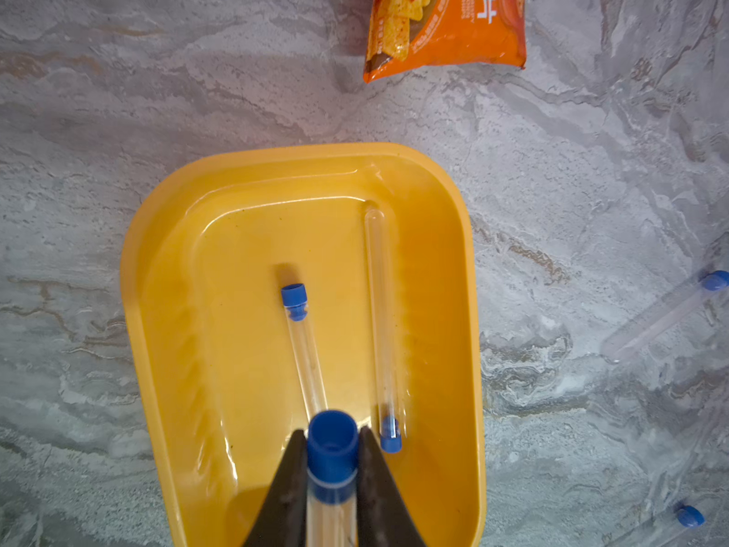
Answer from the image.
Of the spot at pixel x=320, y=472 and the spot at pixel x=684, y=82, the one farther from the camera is the spot at pixel x=684, y=82.
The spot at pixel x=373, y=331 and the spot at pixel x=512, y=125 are 18.4 centimeters apart.
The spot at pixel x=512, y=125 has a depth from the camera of 24.9 centimeters.
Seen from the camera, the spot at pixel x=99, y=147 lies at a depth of 15.3 centimeters.
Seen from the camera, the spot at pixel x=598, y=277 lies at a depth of 30.0 centimeters.
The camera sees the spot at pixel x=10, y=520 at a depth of 15.8 centimeters.
